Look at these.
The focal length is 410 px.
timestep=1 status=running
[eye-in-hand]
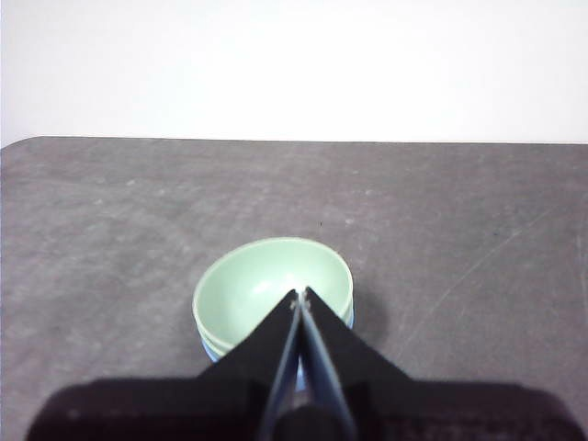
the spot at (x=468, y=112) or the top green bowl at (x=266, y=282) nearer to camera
the top green bowl at (x=266, y=282)
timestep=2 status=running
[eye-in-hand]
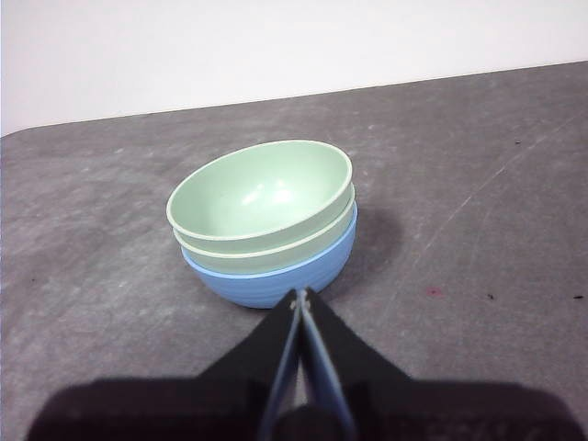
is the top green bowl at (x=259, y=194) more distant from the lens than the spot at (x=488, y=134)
no
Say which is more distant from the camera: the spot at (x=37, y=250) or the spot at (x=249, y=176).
the spot at (x=37, y=250)
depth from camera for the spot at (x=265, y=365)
84 millimeters
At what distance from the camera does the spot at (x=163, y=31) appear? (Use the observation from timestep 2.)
771 millimeters
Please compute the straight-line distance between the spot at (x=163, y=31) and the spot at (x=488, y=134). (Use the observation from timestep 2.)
605 millimeters
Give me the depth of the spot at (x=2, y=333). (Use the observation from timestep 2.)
343 millimeters
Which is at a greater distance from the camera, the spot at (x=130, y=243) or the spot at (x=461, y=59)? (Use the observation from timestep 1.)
the spot at (x=461, y=59)
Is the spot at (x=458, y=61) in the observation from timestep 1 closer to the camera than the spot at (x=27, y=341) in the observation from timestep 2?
no
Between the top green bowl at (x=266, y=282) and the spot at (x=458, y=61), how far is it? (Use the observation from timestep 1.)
516 millimeters
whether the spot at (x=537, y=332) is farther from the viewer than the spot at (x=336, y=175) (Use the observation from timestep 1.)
no
